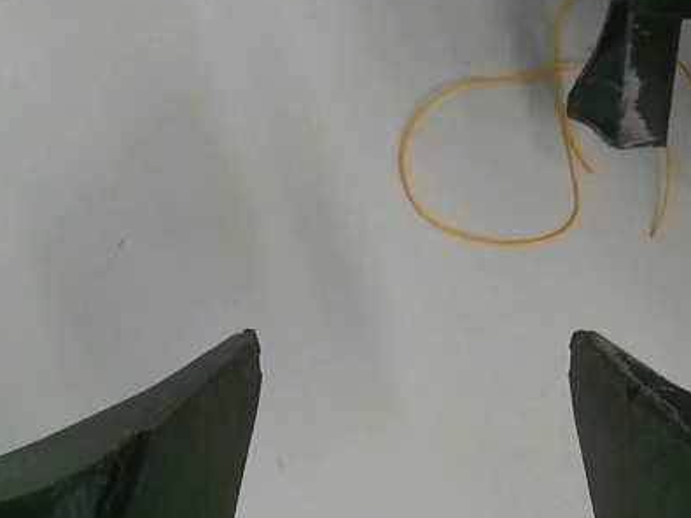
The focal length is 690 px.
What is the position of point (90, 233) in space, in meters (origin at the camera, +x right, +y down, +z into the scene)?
(-0.113, -0.011, 0.319)

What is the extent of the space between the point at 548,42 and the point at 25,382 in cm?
30.1

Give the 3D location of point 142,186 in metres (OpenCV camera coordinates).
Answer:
(-0.092, -0.033, 0.323)

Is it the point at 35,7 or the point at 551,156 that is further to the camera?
the point at 551,156

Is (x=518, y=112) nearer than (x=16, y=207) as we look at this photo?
No

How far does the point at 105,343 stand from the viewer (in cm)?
31.8

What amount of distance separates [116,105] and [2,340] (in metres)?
0.12

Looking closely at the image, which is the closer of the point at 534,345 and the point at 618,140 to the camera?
the point at 618,140

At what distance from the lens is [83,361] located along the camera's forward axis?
31.6 cm

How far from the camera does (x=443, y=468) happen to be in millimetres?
336

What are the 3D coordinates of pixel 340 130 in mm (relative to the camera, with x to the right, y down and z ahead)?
(-2, -63, 337)

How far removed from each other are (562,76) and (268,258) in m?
0.18

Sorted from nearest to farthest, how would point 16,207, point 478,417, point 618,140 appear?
point 618,140 < point 16,207 < point 478,417

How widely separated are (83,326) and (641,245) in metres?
0.28

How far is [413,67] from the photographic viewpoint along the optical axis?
34.3 centimetres

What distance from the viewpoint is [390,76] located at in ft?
1.12

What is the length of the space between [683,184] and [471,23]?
5.77 inches

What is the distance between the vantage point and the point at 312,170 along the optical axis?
33.4cm

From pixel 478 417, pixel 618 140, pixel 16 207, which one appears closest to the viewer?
pixel 618 140

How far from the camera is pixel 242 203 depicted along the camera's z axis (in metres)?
0.33

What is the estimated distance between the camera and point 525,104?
13.79 inches

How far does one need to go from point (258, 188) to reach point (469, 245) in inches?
4.25

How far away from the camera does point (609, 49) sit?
0.29 m
